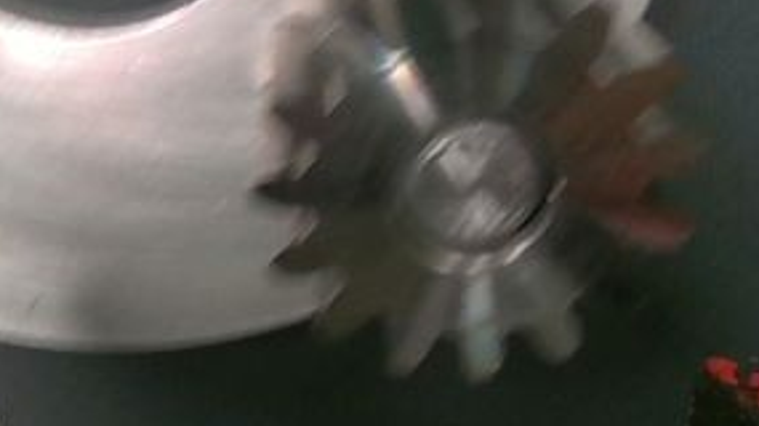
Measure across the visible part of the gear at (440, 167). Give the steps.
True size: about 3.7 cm
Opposite edges: (288, 144), (656, 200)
Size in the image = sqrt((656 - 288)^2 + (200 - 144)^2) = 372 px
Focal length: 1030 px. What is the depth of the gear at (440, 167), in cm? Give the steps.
Depth = focal length * true size / size in the image = 1030 * 3.7 / 372 = 10.2 cm
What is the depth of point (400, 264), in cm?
10.0
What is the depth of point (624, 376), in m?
0.141
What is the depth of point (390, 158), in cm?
9.7
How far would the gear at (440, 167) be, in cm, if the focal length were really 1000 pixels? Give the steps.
Depth = focal length * true size / size in the image = 1000 * 3.7 / 372 = 9.9 cm
